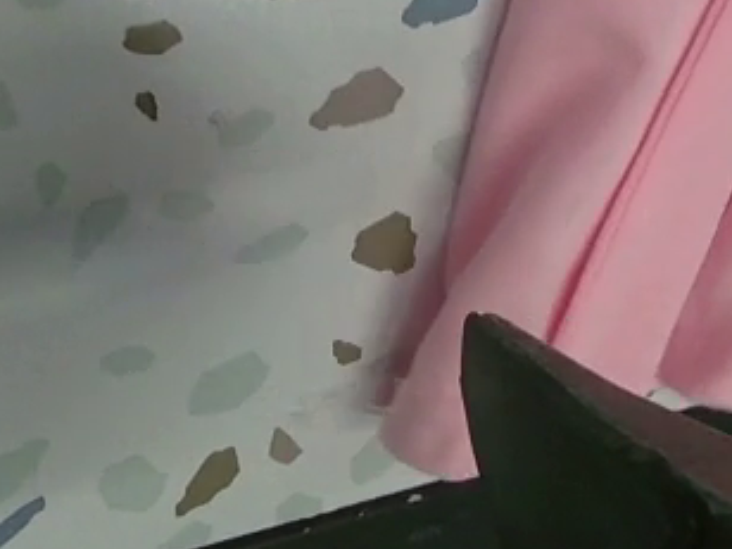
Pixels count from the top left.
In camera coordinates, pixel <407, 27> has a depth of 18 centimeters.
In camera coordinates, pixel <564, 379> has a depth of 12 centimeters.
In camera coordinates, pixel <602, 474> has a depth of 10 centimeters.
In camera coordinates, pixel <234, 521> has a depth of 23 centimeters.
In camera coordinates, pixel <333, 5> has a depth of 17 centimeters.
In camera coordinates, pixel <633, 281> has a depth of 24 centimeters.
